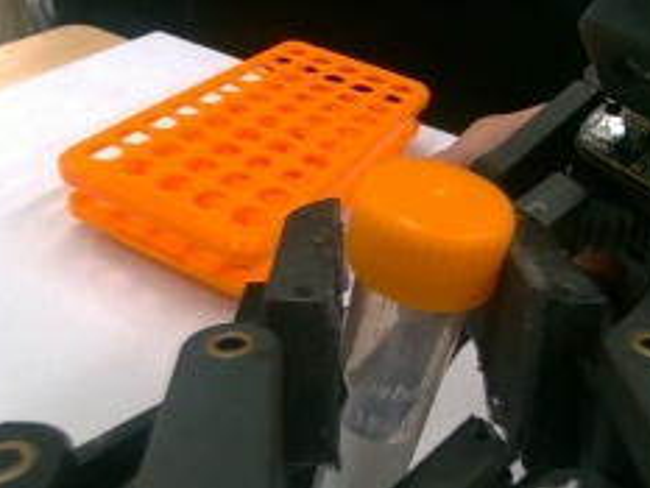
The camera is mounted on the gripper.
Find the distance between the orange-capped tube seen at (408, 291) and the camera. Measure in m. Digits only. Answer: 0.084
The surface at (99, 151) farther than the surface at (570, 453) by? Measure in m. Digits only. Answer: 0.237
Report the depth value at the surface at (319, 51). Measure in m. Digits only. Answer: 0.460
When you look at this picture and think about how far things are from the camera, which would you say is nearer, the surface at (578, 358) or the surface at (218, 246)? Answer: surface at (578, 358)
